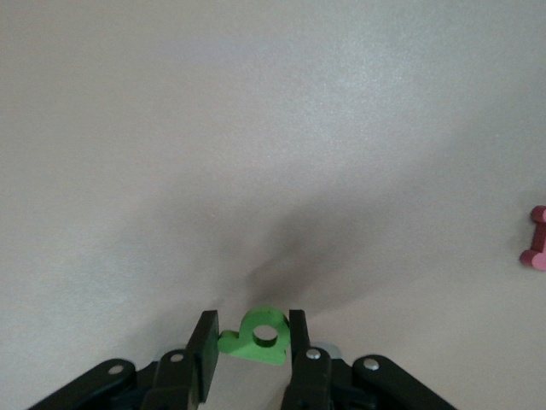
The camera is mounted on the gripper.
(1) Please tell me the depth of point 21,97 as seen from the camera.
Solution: 0.171 m
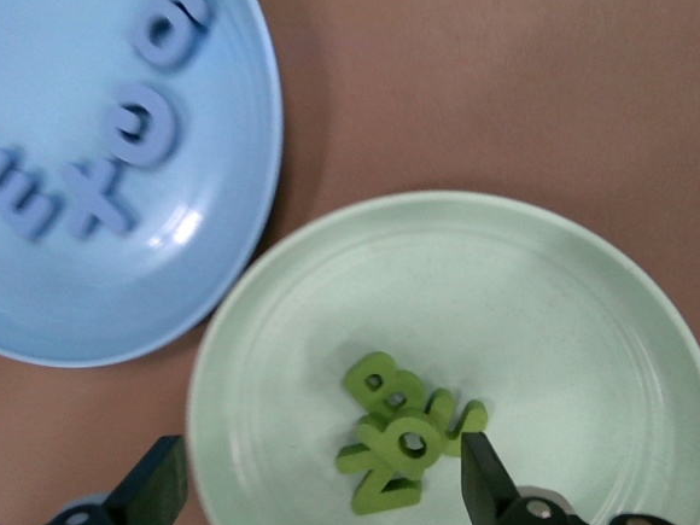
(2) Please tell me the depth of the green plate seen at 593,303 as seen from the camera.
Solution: 0.177 m
